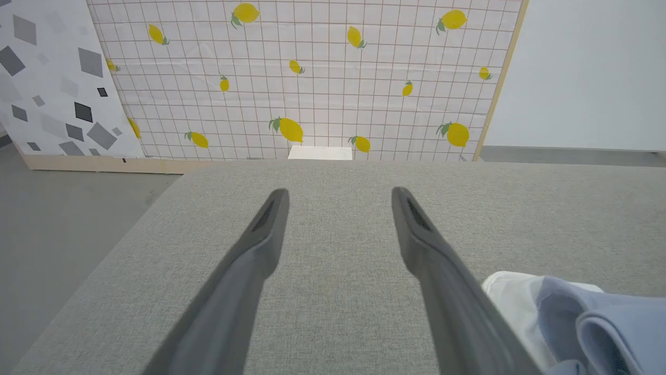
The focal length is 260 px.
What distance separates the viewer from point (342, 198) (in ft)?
1.108

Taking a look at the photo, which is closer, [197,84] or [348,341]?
[348,341]

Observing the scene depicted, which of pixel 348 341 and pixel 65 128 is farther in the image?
pixel 65 128

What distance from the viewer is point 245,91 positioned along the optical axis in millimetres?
809

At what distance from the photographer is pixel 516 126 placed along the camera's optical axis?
1.034m

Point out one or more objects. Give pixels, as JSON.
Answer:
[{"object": "garment", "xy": [594, 327]}]

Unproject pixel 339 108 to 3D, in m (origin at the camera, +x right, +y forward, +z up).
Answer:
(0.018, 0.838, 0.252)

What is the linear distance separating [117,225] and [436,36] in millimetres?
1082

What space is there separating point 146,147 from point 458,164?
1007 mm

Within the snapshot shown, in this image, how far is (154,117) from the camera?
85.6 cm

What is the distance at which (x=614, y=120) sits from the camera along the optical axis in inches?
39.96

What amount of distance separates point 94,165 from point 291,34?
895 mm

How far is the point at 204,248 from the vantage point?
0.906ft

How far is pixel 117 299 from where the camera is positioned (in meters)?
0.231

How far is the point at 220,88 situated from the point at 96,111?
0.448m

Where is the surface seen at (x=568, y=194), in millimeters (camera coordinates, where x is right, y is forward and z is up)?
(316, 351, -9)

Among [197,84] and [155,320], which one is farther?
[197,84]

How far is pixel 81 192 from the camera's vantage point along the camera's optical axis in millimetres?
895
